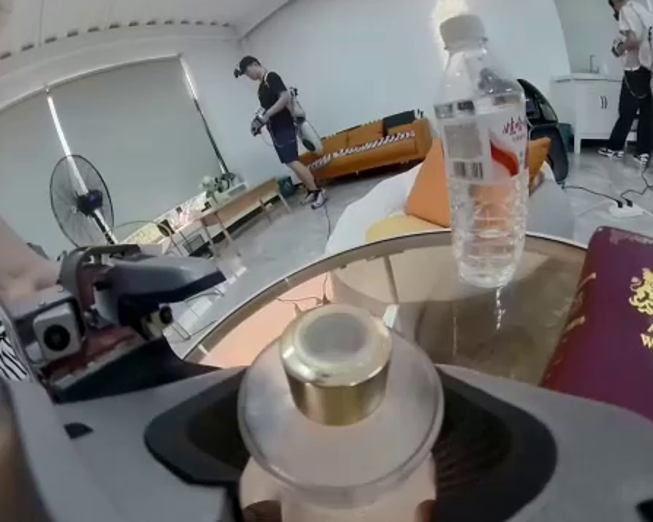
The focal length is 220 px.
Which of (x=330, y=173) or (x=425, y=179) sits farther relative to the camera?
(x=330, y=173)

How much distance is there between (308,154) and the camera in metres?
3.131

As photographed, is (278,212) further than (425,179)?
Yes

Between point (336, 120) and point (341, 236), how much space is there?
9.354ft

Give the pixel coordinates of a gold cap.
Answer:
(336, 357)

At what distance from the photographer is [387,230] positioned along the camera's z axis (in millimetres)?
907

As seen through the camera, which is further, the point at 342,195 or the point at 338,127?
the point at 338,127

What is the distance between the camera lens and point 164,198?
2428 mm

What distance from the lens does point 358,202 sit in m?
1.173

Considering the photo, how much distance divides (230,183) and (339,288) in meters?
3.175

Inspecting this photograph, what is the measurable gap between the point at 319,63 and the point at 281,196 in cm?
206.6

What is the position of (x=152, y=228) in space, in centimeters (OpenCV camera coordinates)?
(-209.5, -38.4, 227.2)

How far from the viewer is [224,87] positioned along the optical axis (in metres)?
2.685

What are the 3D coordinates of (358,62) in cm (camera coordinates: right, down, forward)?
(39.8, -268.4, 234.6)

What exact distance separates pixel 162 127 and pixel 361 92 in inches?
107.52

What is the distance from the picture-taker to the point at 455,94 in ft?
0.414

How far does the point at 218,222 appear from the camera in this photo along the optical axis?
6.365ft

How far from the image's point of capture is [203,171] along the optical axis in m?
2.875
